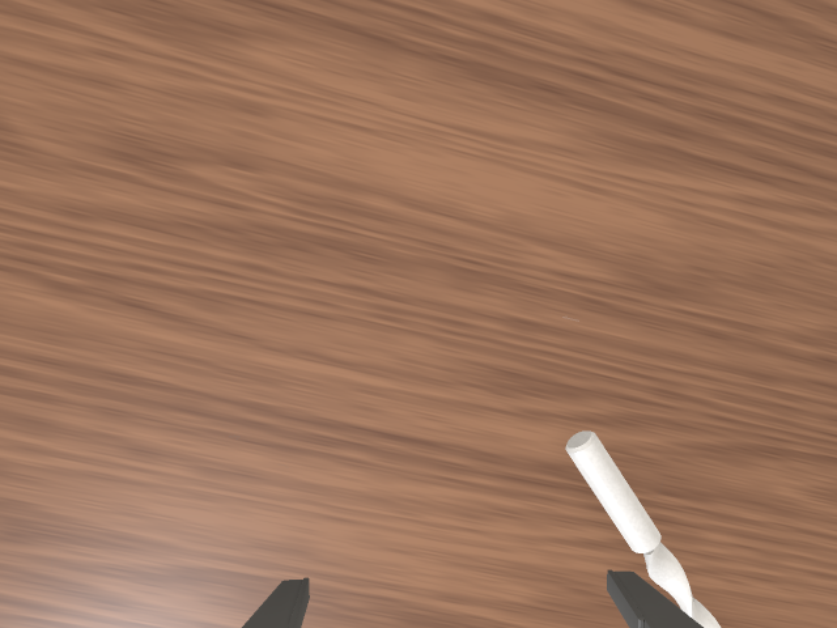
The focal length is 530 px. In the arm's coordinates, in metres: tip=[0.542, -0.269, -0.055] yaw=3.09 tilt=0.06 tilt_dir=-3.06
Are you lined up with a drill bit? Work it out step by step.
Drill bit: pixel (634, 522)
Where the gripper would land: (446, 538)
Error right in the picture ~ 0.045 m
Error up in the picture ~ 0.006 m
Picture right, in the arm's axes = (cos(yaw), sin(yaw)) = (cos(3.09), sin(3.09)) = (-0.999, 0.052)
Picture up, in the arm's axes = (-sin(yaw), cos(yaw)) = (-0.052, -0.999)
Move = error right * picture right + error up * picture up = 0.045 * (-0.999, 0.052) + 0.006 * (-0.052, -0.999) = (-0.045, -0.004) m
Goal = tip + move = (0.542, -0.269) + (-0.045, -0.004) = (0.497, -0.273) m
Distance to move = sqrt((-0.045)**2 + (-0.004)**2) = 0.045 m
Lined up (within 0.02 m)? 0.045 >= 0.02, so no
